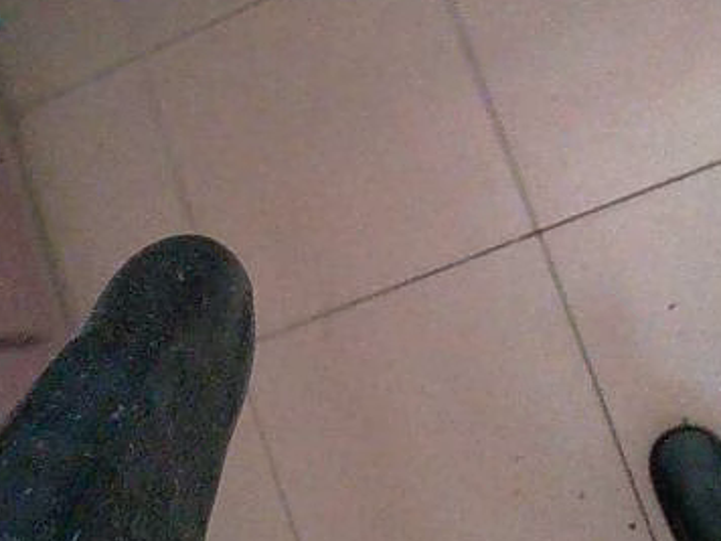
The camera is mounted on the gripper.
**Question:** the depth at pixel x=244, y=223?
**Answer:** Around 762 millimeters

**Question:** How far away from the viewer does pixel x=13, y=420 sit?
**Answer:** Around 71 millimeters

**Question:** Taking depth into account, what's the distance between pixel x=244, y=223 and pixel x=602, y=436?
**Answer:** Around 369 millimeters

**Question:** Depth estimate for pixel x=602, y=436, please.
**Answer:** Around 651 millimeters

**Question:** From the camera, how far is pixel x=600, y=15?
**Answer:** Around 671 millimeters

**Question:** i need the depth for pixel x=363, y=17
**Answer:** Around 732 millimeters

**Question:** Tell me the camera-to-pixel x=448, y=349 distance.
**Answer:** Around 692 millimeters

